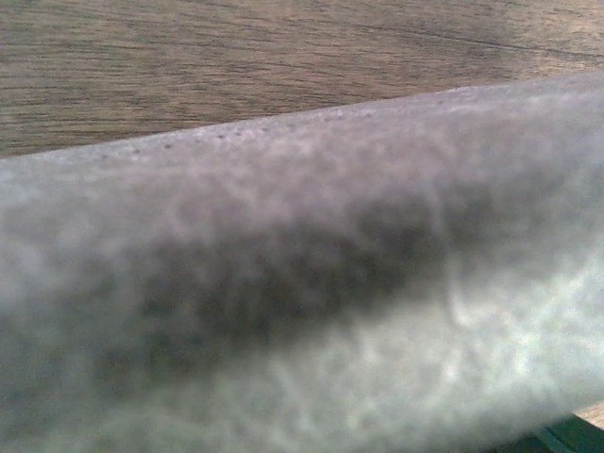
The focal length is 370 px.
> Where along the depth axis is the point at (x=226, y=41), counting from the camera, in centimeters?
9.0 cm
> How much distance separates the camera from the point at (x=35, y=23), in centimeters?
8.0 cm
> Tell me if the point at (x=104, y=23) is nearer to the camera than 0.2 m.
yes
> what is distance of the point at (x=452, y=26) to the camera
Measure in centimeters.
10.5 cm
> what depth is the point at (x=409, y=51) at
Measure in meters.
0.103 m
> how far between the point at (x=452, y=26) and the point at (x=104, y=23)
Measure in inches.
3.6 in
